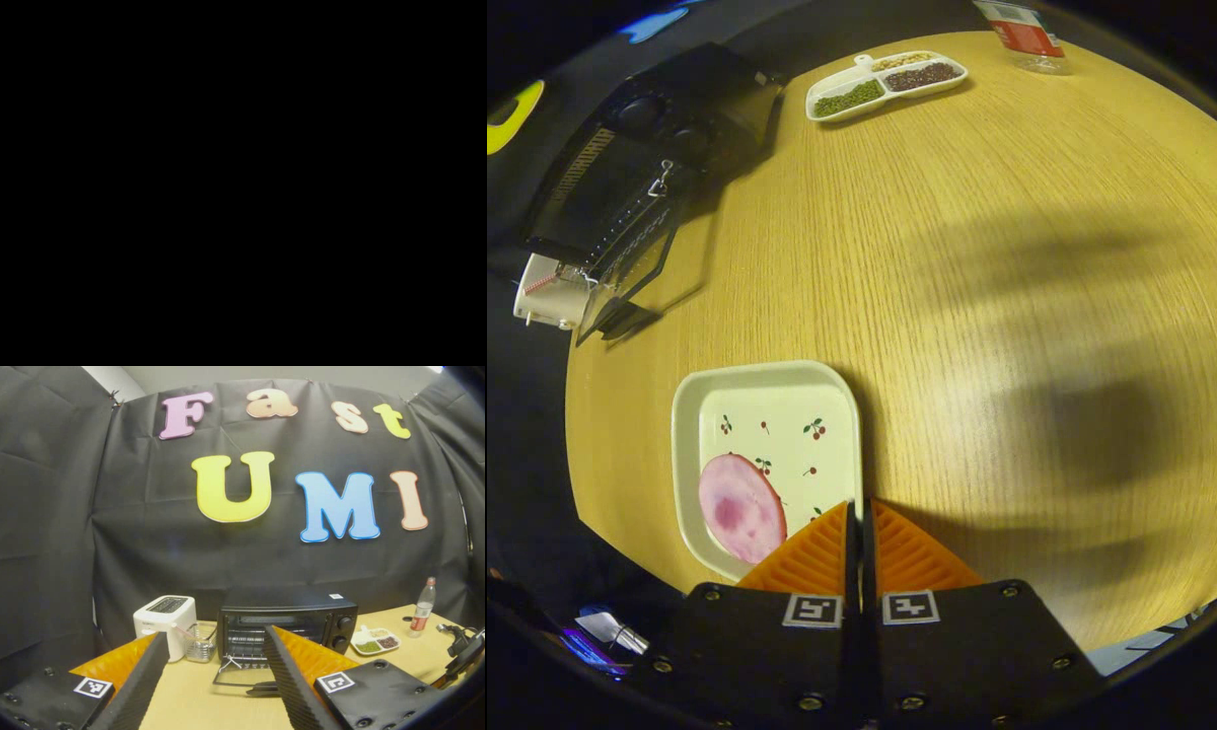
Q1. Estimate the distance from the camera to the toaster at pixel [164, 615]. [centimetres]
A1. 49.8

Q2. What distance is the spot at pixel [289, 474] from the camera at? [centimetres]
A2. 83.6

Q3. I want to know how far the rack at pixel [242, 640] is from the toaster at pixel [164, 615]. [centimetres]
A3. 25.9

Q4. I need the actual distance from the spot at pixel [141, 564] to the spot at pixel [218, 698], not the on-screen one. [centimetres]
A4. 71.2

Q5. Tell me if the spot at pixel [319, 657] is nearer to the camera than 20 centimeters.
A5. yep

